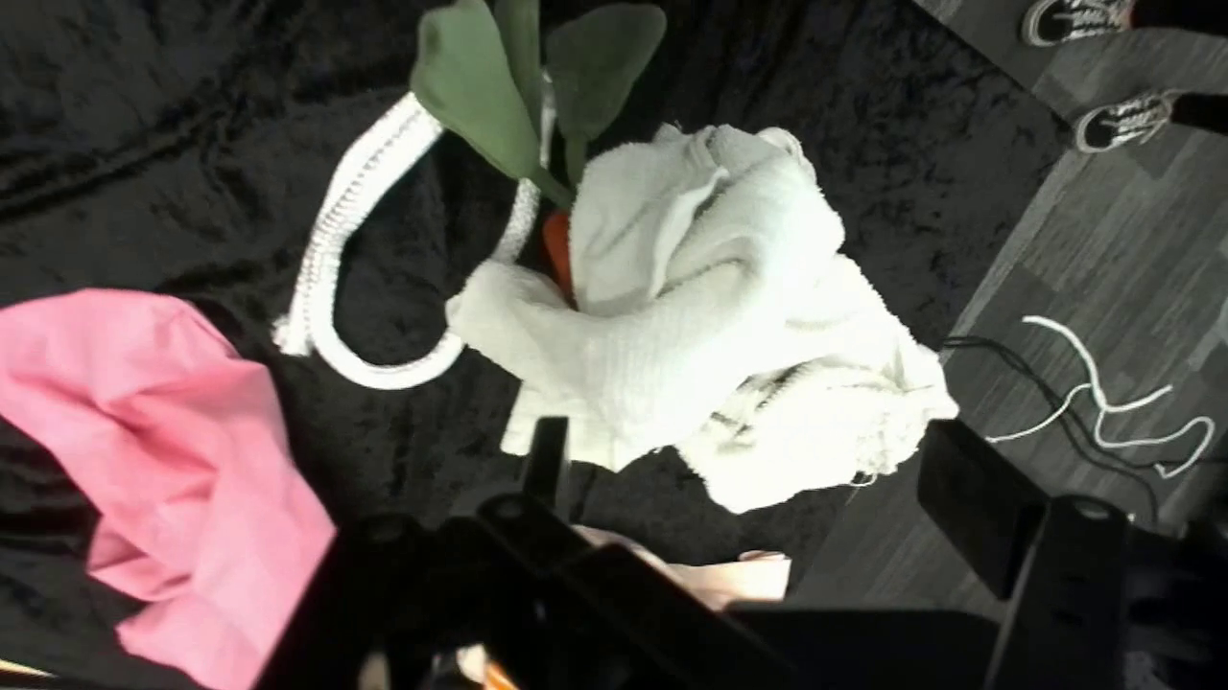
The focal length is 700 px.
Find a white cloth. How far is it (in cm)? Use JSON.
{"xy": [722, 298], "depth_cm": 33.3}
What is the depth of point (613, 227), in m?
0.33
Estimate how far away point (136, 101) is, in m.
0.34
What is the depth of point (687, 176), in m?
0.34
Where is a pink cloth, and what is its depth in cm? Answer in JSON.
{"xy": [134, 394], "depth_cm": 37.1}
